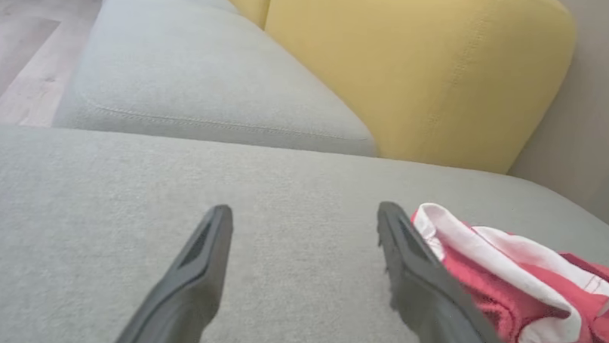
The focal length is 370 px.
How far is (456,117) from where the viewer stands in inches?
27.65

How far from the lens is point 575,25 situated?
2.356ft

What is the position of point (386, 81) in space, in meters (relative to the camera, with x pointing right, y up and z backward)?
(0.176, 0.193, -0.807)

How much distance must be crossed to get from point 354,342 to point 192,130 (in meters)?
0.433

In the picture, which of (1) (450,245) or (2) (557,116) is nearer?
(1) (450,245)

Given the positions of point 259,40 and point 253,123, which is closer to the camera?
point 253,123

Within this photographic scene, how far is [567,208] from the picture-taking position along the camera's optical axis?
593 millimetres

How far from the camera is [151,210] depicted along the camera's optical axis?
11.27 inches

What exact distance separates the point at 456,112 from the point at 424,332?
69.0cm

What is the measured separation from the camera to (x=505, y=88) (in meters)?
0.695

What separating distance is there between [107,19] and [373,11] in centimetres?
66.7

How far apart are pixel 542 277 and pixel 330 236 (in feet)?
0.527

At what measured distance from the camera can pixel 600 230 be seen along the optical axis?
0.545 m

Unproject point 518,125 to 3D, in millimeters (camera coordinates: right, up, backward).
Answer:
(444, 96, -765)

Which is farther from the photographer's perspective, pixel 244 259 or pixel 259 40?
pixel 259 40

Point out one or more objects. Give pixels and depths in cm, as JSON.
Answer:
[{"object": "yellow sofa backrest", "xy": [415, 46], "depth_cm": 73.9}]

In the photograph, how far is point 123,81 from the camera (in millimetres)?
578

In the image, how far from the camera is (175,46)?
2.528ft
